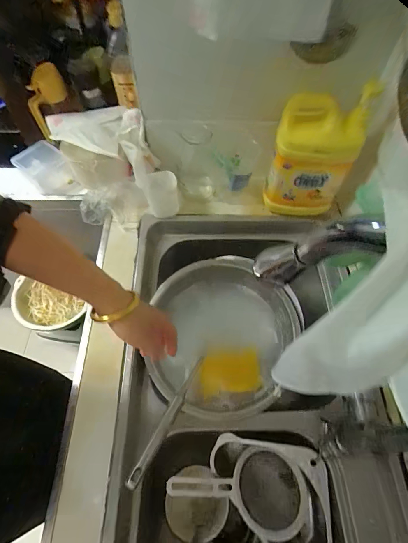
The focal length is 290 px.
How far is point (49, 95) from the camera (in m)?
0.605
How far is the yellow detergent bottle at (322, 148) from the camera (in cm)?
55.6
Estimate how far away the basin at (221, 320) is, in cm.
52.7
